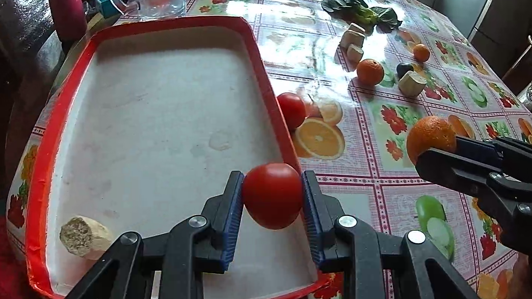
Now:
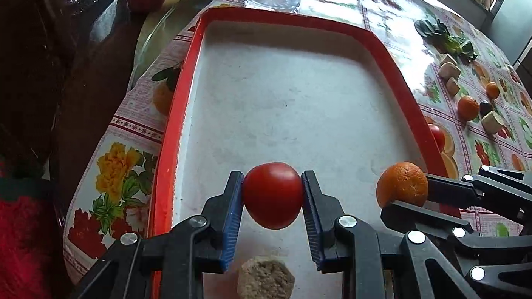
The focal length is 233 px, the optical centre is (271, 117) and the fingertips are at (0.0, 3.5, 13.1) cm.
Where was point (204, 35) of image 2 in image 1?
[95, 54]
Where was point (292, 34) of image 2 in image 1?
[171, 37]
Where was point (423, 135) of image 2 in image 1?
[271, 107]
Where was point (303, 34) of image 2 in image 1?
[181, 35]
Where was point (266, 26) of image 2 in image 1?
[147, 35]
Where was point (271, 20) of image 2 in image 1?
[151, 29]
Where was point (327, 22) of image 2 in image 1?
[203, 19]
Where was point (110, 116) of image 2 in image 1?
[32, 127]
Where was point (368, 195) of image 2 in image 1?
[202, 169]
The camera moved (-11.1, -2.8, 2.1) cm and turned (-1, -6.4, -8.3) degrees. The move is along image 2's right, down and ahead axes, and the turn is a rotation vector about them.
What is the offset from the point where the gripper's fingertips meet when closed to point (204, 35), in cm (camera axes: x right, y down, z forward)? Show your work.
In image 1: (95, 54)
Lens distortion: too large to triangulate
Estimated depth: about 22.8 cm
Right of the camera: about -7.1 cm
Down from the camera: about -8.6 cm
From the fingertips = (right, down, depth) - fingertips = (-7.1, -8.6, 22.8) - (0.0, 3.5, 13.1) = (-7.1, -12.1, 9.7) cm
Between the fingers? no
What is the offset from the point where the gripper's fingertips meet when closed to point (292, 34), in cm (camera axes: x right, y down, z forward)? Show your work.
In image 1: (171, 37)
Lens distortion: too large to triangulate
Estimated depth: about 25.8 cm
Right of the camera: about 2.4 cm
Down from the camera: about -9.6 cm
From the fingertips = (right, down, depth) - fingertips = (2.4, -9.6, 25.8) - (0.0, 3.5, 13.1) = (2.4, -13.1, 12.7) cm
Between the fingers? no
